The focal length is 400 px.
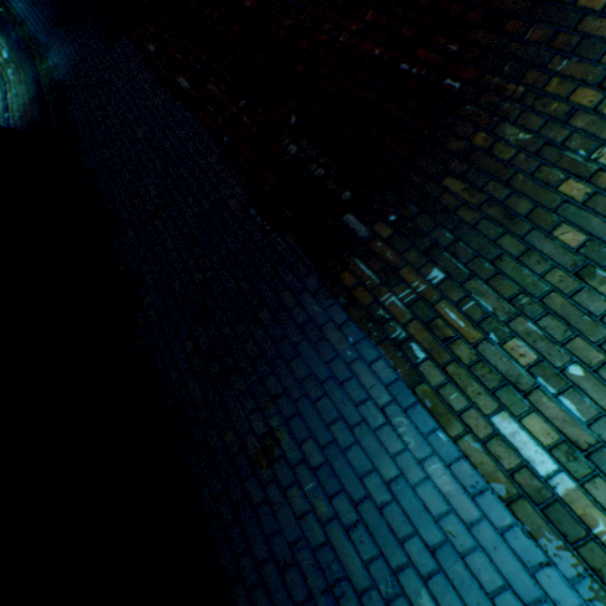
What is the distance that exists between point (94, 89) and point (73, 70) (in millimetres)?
1331

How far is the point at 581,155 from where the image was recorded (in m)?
2.18

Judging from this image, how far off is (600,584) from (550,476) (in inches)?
14.9

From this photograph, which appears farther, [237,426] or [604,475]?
[237,426]

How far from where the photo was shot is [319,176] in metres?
3.10

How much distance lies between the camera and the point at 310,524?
186 centimetres

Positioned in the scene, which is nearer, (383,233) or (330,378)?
(330,378)

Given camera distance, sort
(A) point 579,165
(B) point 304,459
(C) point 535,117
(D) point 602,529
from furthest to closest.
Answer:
(C) point 535,117, (A) point 579,165, (B) point 304,459, (D) point 602,529

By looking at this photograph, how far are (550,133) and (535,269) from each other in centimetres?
76

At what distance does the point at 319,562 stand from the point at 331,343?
1.12 meters

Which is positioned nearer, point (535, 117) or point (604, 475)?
point (604, 475)

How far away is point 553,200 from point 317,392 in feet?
5.14

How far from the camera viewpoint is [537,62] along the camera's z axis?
2423 millimetres

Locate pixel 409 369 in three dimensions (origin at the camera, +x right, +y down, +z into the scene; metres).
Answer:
(0.55, 0.36, 2.11)

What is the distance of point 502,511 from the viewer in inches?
65.9

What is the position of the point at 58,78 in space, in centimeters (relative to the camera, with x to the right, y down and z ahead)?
(-413, -374, 661)

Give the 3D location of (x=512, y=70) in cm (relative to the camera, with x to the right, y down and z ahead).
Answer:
(118, -132, 251)

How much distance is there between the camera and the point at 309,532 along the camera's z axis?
1847 mm

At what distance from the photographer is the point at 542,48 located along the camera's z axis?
95.0 inches

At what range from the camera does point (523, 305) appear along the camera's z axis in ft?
6.78

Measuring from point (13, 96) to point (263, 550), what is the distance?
28.9 feet

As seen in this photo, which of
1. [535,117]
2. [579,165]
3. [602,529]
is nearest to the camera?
[602,529]

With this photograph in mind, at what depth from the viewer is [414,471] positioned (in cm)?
185
